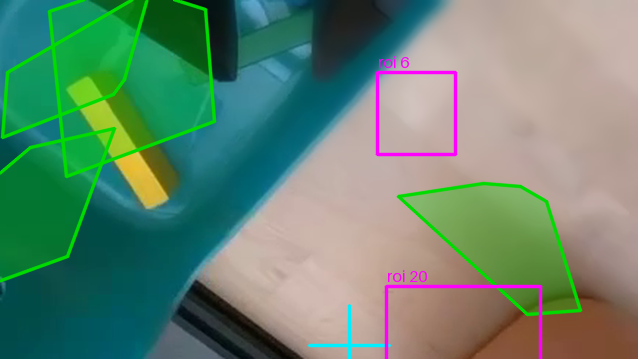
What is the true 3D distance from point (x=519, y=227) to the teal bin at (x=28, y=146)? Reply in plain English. About 28.7 cm, straight-line.
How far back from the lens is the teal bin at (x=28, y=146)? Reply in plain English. Roughly 26.8 cm.
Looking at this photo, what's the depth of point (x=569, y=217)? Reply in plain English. Roughly 28.0 cm.
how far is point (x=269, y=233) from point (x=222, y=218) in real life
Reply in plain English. About 6.7 cm apart.
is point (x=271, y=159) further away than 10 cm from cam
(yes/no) yes
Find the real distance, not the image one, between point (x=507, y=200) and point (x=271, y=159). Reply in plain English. Just about 14.5 cm.
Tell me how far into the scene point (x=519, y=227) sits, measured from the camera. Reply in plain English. Maybe 28.4 cm.
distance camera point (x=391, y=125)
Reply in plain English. 26.5 cm, roughly.
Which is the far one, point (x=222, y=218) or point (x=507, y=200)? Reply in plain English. Point (x=507, y=200), it's more distant.
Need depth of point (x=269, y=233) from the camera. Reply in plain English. I'd estimate 29.0 cm.
